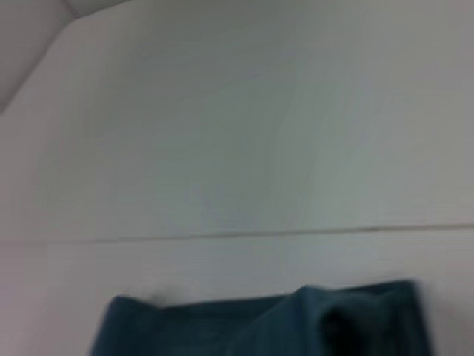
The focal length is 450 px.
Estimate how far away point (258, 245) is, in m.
0.398
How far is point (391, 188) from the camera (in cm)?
37.8
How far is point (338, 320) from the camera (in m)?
0.301
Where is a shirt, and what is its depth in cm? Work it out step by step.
Position in the image: (259, 322)
Opposite edges: (104, 318), (424, 318)
Size in pixels = 424 - 104 = 320 px
True size: about 24.2 cm
Depth = focal length * true size / size in pixels = 450 * 24.2 / 320 = 34.0 cm
